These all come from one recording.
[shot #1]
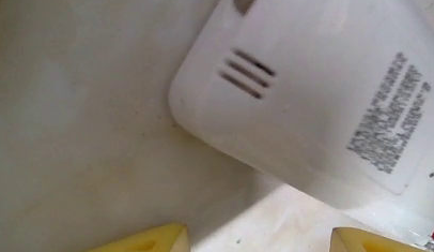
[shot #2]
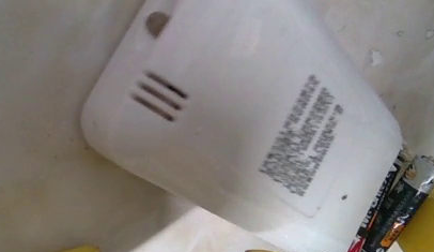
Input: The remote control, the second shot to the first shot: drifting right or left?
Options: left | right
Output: right
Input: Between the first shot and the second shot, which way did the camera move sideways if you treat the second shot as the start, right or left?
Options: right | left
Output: left
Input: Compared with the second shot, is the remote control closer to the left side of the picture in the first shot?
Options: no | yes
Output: no
